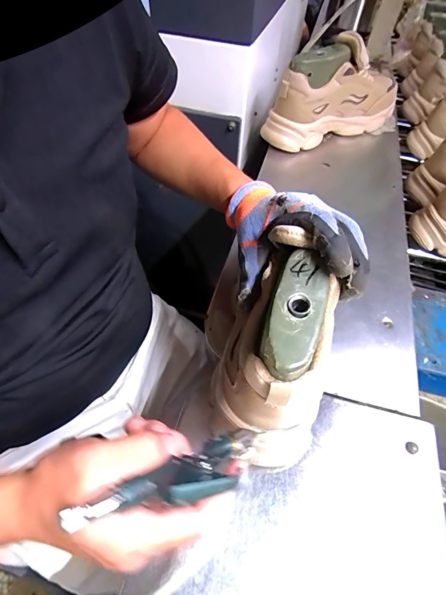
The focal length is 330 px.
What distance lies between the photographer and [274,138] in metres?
0.620

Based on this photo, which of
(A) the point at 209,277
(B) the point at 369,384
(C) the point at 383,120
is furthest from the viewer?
(A) the point at 209,277

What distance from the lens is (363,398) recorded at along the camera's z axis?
33.8 cm

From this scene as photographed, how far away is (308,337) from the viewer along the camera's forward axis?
21.6 cm

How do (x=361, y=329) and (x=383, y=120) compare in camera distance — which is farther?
(x=383, y=120)

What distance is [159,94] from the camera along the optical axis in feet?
1.139

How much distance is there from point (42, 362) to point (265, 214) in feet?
0.750

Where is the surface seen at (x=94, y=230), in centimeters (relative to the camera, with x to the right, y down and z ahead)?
(-10.1, -5.3, 26.2)

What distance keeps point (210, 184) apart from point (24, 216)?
20.8cm

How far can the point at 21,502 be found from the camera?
0.185m

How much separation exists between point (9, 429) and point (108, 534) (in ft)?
0.693

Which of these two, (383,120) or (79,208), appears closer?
(79,208)

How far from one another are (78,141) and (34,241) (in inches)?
2.97

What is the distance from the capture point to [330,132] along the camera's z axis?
0.668 metres

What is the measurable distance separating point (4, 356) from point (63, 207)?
117mm

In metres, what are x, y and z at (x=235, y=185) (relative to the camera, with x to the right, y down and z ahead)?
(0.013, -0.117, 0.345)

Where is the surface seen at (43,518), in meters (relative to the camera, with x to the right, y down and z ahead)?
(-0.097, 0.119, 0.179)

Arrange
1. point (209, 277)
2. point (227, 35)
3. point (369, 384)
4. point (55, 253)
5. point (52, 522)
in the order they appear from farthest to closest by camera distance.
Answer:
point (209, 277) → point (227, 35) → point (369, 384) → point (55, 253) → point (52, 522)

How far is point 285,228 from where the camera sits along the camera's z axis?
0.251 meters

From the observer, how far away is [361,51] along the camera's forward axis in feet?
1.831

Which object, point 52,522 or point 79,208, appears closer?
point 52,522

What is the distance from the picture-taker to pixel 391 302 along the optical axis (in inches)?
16.21

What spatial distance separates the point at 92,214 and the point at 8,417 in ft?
0.683
